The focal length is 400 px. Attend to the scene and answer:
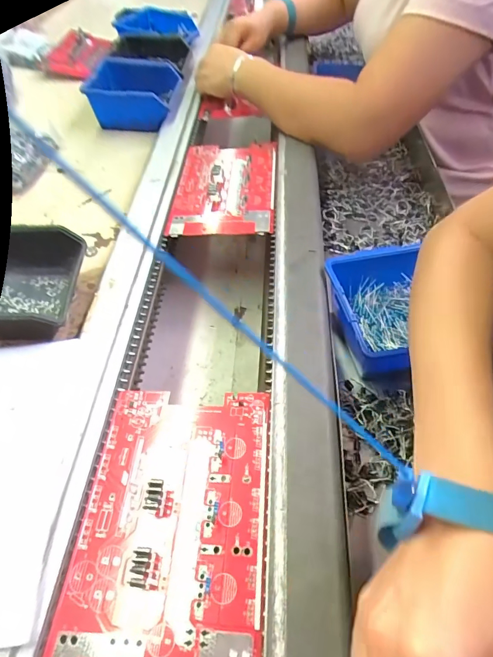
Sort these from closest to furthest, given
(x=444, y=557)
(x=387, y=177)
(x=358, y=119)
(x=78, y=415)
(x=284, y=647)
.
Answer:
(x=444, y=557) < (x=284, y=647) < (x=78, y=415) < (x=358, y=119) < (x=387, y=177)

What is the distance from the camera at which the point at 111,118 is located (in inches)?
24.86

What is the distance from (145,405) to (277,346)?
12.2cm

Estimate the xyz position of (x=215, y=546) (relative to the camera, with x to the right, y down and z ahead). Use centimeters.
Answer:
(-2.1, 14.5, 26.6)

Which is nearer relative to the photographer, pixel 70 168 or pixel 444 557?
pixel 444 557

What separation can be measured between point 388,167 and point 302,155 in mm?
140

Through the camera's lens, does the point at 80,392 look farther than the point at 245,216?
No

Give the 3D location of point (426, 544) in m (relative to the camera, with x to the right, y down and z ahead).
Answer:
(0.084, 0.101, 0.186)

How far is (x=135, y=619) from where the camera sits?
244mm

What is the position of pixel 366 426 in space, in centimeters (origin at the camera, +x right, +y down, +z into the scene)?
(10.3, 8.4, 34.4)

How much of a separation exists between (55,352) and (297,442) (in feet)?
0.73

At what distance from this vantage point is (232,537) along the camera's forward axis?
0.880 feet

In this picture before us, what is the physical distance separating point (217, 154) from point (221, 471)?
0.46 metres

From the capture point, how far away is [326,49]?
91.4cm

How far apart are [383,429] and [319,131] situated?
0.41 m

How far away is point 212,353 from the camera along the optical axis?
486 mm

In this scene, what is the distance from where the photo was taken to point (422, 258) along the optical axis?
1.027 feet

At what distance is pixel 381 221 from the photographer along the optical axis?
0.52 m

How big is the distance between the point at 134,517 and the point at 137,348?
0.15 metres

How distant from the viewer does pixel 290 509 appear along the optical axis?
267mm

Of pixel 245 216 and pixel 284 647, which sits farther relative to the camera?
pixel 245 216

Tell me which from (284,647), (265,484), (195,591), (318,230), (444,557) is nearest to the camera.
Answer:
(444,557)

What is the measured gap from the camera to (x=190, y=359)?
1.587 ft
